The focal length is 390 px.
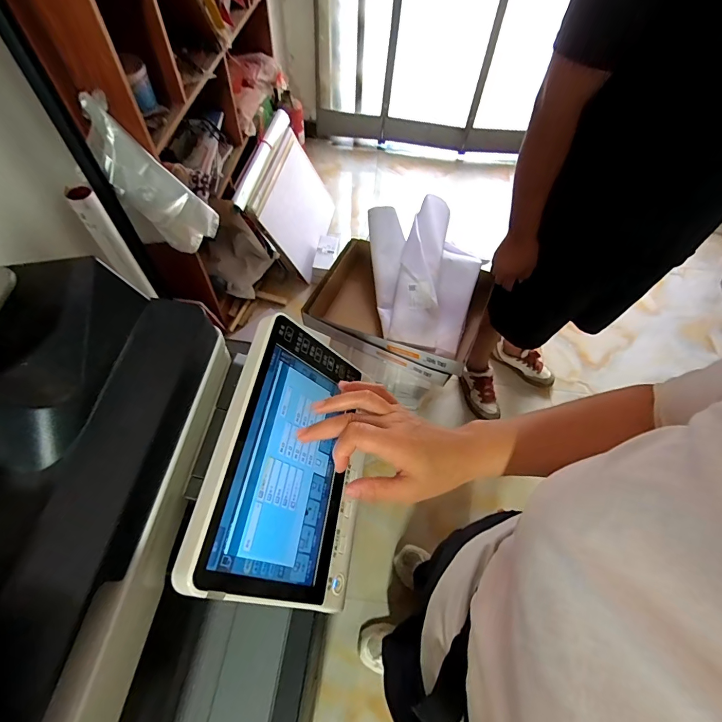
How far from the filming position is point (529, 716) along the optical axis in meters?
0.21

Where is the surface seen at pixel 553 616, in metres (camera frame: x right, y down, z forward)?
(0.111, 0.147, 0.223)

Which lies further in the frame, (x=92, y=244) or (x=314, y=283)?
(x=314, y=283)

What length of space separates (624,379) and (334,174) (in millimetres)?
2019

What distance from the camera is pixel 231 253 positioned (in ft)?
5.10

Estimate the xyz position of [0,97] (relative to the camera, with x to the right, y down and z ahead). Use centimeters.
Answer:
(-75.8, -55.3, 81.5)

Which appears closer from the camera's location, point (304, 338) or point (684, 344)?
point (304, 338)

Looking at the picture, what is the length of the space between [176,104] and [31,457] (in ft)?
4.00

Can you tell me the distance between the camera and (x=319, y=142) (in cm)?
254.7

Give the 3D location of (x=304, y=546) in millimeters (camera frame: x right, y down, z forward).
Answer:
(-52, 171, 356)

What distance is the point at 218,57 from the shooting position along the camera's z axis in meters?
1.39

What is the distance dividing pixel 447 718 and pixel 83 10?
1.29 m

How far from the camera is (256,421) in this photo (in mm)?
351

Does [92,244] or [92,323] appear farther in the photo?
[92,244]

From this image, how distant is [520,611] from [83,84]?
1273mm

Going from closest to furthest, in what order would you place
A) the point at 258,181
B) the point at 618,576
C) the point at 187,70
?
the point at 618,576, the point at 187,70, the point at 258,181

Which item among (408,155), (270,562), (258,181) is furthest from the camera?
(408,155)

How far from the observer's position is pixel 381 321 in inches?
43.81

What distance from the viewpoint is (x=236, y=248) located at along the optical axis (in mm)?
1565

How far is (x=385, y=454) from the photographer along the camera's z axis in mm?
329

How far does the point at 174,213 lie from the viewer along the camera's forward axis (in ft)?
3.74

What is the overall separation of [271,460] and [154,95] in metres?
1.26

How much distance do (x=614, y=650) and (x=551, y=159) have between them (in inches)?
33.86
